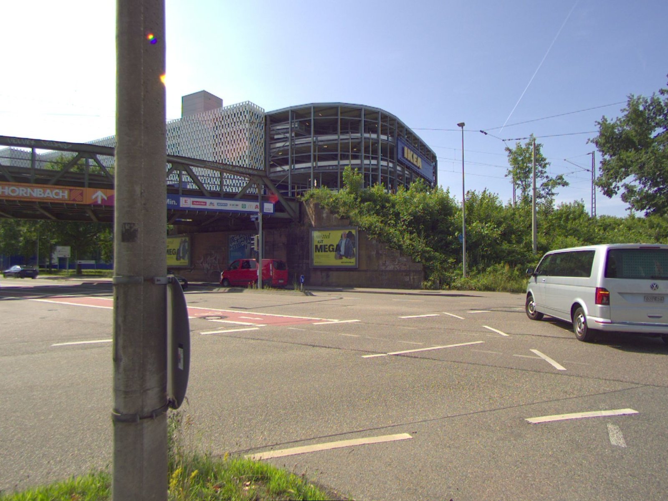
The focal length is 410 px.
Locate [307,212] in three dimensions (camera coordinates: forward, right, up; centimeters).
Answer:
(3155, -202, 280)

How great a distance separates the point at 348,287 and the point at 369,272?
337 cm

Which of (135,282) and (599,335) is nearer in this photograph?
(135,282)

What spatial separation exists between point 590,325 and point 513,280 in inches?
728

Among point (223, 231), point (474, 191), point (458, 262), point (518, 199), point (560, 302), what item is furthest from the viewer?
point (518, 199)

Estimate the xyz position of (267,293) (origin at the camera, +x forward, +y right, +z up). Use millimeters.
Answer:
(20444, -3330, -2081)

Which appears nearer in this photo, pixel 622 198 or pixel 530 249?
pixel 530 249

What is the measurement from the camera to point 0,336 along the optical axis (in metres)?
8.37

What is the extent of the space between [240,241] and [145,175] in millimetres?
32759

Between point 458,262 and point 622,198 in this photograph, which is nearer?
point 458,262

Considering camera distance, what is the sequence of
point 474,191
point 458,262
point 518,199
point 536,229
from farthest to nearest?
1. point 518,199
2. point 474,191
3. point 536,229
4. point 458,262

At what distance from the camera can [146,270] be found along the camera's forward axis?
1706 mm

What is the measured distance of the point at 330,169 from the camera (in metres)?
75.2

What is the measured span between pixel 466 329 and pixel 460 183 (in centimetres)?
1870

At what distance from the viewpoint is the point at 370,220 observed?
29.3 m

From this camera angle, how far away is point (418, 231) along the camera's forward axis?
98.2 ft

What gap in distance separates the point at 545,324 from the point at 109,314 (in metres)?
12.3

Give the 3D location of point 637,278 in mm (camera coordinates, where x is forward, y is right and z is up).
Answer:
(7653, 5475, -491)

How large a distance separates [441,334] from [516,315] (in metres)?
4.46

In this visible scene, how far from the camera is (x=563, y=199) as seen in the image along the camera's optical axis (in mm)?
43413

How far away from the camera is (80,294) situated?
18.8 m

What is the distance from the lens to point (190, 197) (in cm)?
2839

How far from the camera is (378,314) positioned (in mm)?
12263
